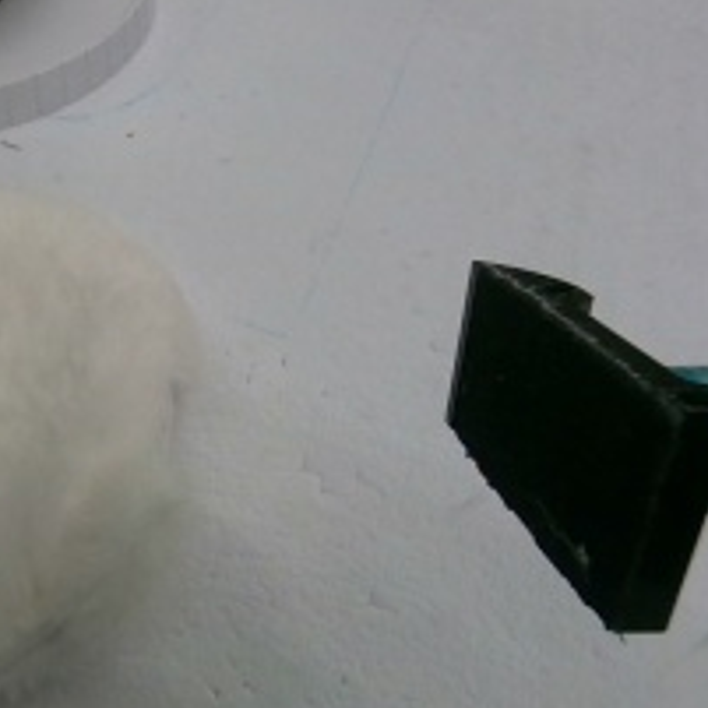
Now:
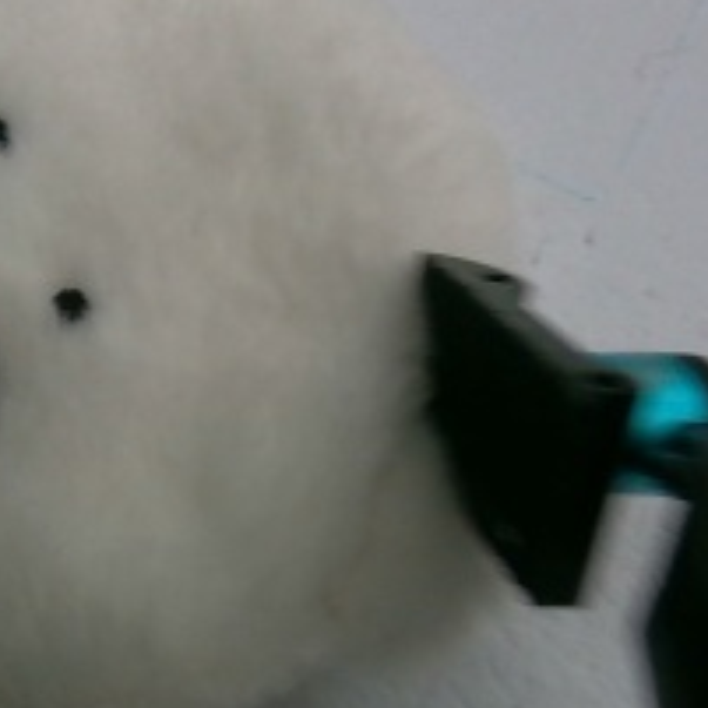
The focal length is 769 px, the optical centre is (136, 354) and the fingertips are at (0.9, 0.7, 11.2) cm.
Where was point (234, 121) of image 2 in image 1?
out of view
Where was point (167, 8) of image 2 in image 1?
out of view
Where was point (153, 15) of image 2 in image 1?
out of view
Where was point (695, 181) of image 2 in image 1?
[351, 316]
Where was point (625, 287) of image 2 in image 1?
[308, 390]
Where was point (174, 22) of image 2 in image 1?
out of view
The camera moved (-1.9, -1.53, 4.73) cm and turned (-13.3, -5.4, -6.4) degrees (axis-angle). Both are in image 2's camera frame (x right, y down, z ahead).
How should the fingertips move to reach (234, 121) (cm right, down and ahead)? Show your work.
Match in image 1: out of view, so can't triangulate
Estimated depth ~ 11.7 cm
Right of the camera = (x - centre x) * depth / focal length = (234 - 136) * 11.7 / 769 = 1.5 cm
Down from the camera = (y - centre y) * depth / focal length = (121 - 354) * 11.7 / 769 = -3.5 cm
Offset = (right, down, depth) - fingertips = (1.5, -3.5, 11.7) - (0.9, 0.7, 11.2) = (0.6, -4.2, 0.5) cm
Between the fingers? no
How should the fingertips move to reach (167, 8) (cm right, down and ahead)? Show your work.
Match in image 1: out of view, so can't triangulate
Estimated depth ~ 12.8 cm
Right of the camera = (x - centre x) * depth / focal length = (167 - 136) * 12.8 / 769 = 0.5 cm
Down from the camera = (y - centre y) * depth / focal length = (8 - 354) * 12.8 / 769 = -5.8 cm
Offset = (right, down, depth) - fingertips = (0.5, -5.8, 12.8) - (0.9, 0.7, 11.2) = (-0.4, -6.5, 1.6) cm
Between the fingers? no
